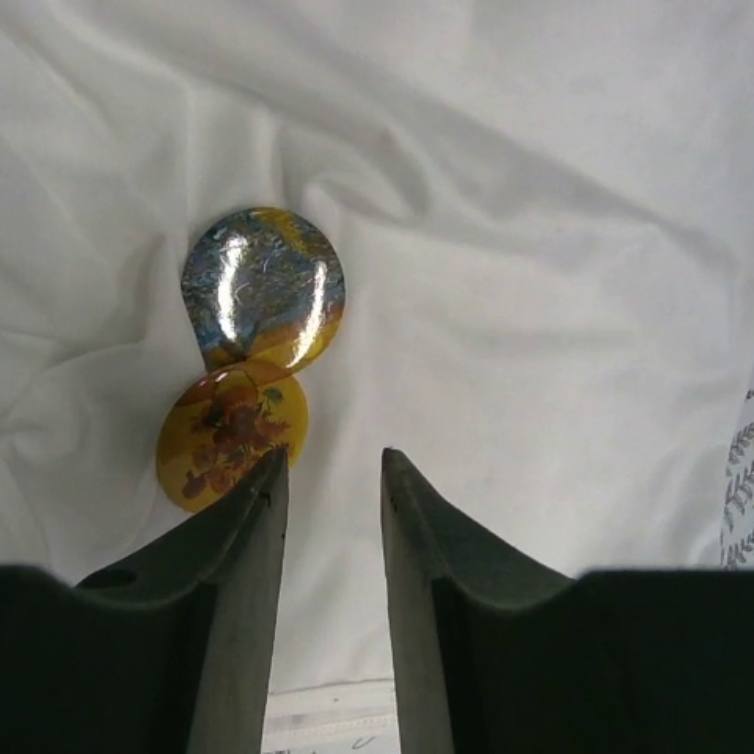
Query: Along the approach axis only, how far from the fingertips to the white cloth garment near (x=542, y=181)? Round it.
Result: 9 centimeters
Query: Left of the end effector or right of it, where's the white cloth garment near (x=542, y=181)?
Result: Right
